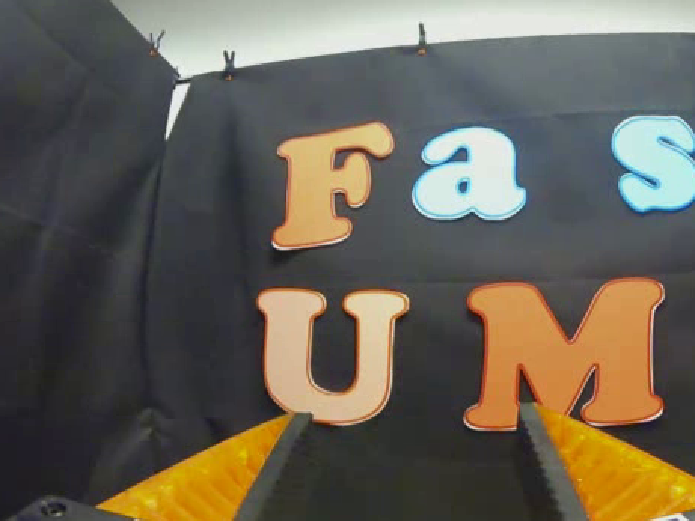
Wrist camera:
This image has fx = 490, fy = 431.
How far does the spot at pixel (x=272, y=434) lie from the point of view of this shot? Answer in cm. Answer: The camera is 15.1 cm from the spot at pixel (x=272, y=434).
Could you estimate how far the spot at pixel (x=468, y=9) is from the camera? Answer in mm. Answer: 1736 mm or so.
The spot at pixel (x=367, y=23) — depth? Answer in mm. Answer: The depth is 1847 mm.
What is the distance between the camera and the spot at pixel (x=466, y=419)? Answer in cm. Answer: It's roughly 75.2 cm from the lens.
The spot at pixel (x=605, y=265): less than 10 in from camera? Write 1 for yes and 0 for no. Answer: 0
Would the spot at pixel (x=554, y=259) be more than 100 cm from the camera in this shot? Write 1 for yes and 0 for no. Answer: 0
